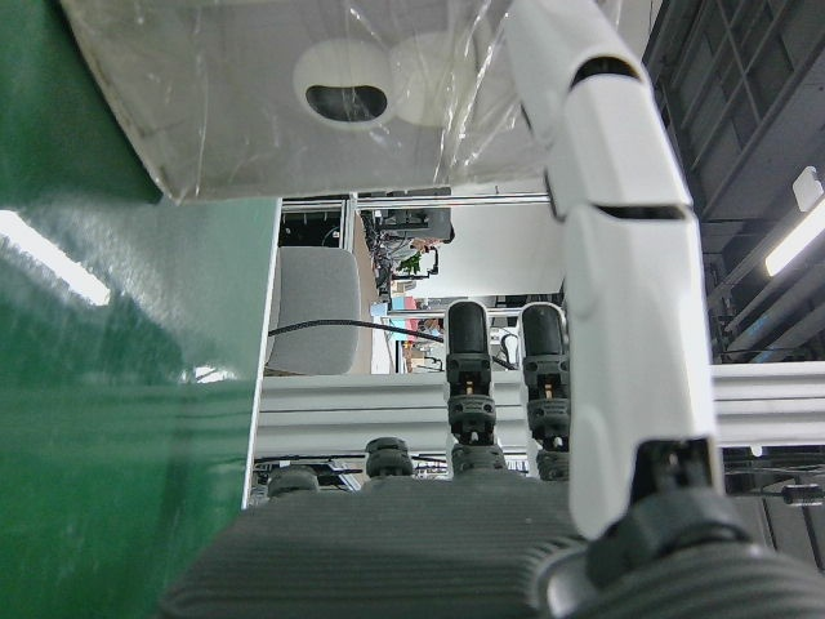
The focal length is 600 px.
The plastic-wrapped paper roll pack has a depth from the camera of 18cm.
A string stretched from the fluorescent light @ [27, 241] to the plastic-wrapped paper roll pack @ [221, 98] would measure 7cm.
